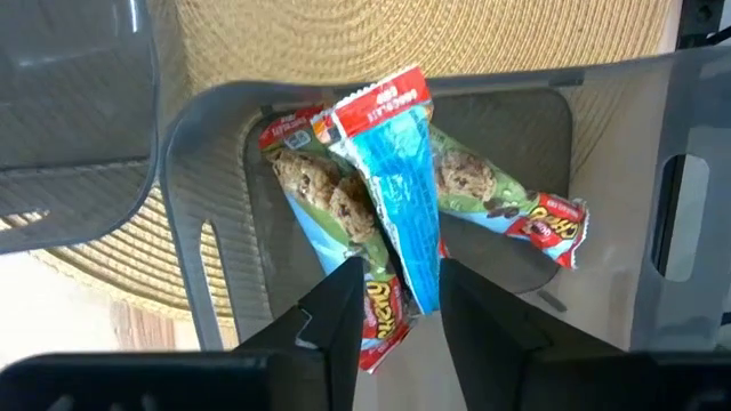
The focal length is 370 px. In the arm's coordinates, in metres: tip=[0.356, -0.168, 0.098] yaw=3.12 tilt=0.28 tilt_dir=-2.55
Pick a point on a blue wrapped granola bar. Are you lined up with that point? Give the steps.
Blue wrapped granola bar: at (393, 182)
Going straight down, the gripper lands at: (364, 230)
Offset right in the picture ~ 0.004 m
Offset up in the picture ~ 0.024 m
Picture right, in the arm's axes = (cos(yaw), sin(yaw)) = (cos(3.12), sin(3.12)) = (-1.000, 0.022)
Picture up, in the arm's axes = (-sin(yaw), cos(yaw)) = (-0.022, -1.000)
Move = offset right * picture right + offset up * picture up = 0.004 * (-1.000, 0.022) + 0.024 * (-0.022, -1.000) = (-0.005, -0.024) m
Target = tip + move = (0.356, -0.168) + (-0.005, -0.024) = (0.351, -0.192) m
Length of the move = sqrt((-0.005)**2 + (-0.024)**2) = 0.025 m
Lined up (within 0.02 m)? 0.025 >= 0.02, so no
